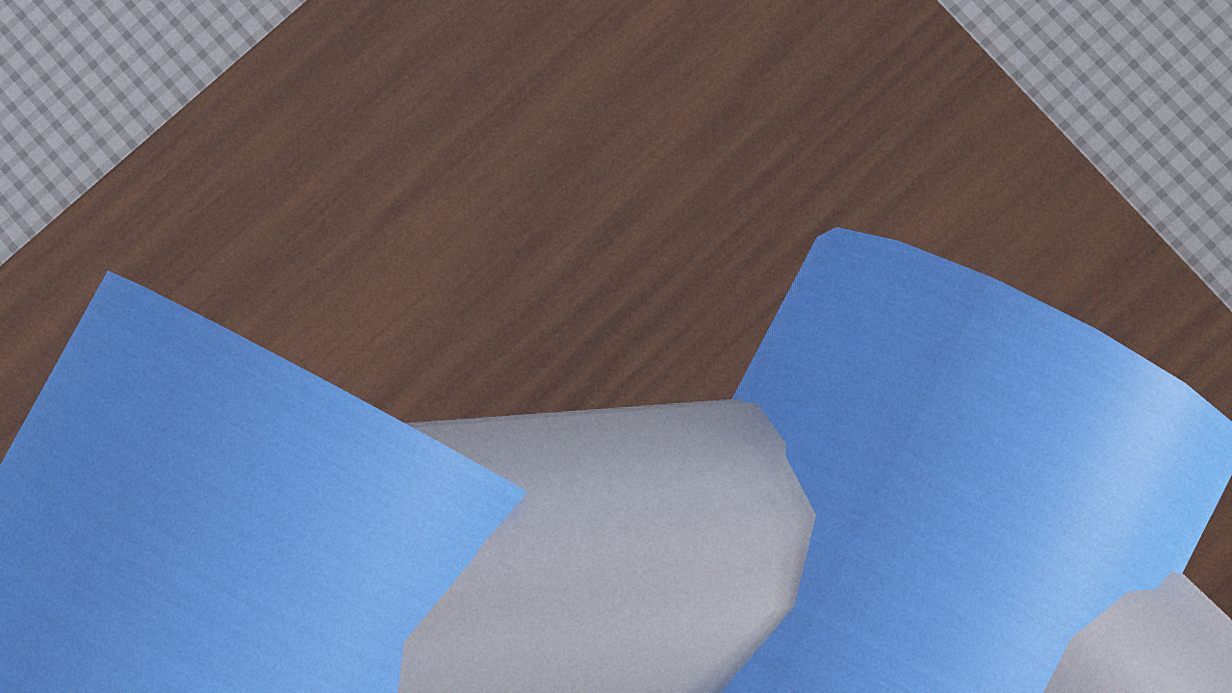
What distance separates the point at (591, 619) from the camera, in centimeters? Leave out the unit.
Answer:
50.1
Measure how far the point at (625, 491) and the point at (591, 619) are from each other. Use centimeters. Leave out the unit.
Answer:
2.7
Which of the point at (625, 491) or the point at (310, 248) is the shorter distance from the camera?
Answer:
point at (625, 491)
what depth is the point at (365, 565) at
Use centimeters. Leave out the unit.
Answer:
48.3
Can you tell if the point at (973, 575) is more than 60 centimeters away from the camera?
Answer:
No
how far away is the point at (142, 364) from the camera in this shot
Use centimeters. Leave out the unit.
Answer:
48.8
What is the distance between the camera and the point at (796, 344), in centimeters? Leave out the unit.
Answer:
53.8
